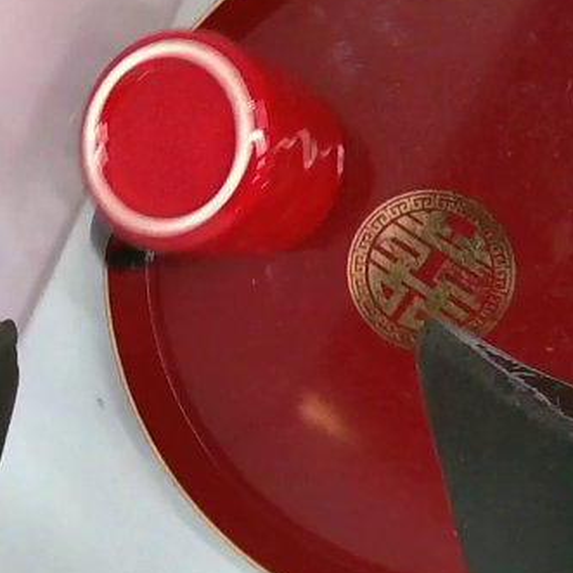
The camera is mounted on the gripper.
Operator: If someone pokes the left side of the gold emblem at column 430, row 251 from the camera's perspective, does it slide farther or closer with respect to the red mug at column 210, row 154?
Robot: Farther.
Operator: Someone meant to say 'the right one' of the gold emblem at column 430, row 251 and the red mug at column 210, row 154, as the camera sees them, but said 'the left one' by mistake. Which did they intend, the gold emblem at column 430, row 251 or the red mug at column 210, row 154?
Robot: The gold emblem.
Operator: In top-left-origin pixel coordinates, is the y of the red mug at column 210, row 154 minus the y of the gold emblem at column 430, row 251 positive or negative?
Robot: Negative.
